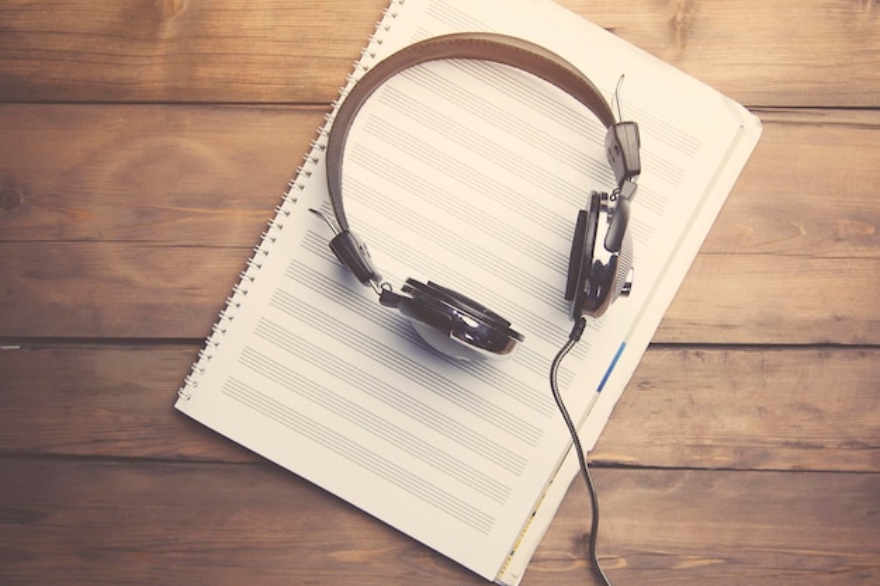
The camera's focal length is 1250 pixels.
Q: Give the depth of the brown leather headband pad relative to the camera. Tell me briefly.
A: 75.1 cm, roughly.
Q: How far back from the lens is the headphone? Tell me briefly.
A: 69.7 cm from the camera.
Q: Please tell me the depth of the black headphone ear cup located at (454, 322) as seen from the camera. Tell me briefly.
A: Approximately 68.3 cm.
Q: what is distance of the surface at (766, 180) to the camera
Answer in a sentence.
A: I'd estimate 77.2 cm.
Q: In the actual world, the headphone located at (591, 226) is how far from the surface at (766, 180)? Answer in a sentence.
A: They're about 14.4 cm apart.
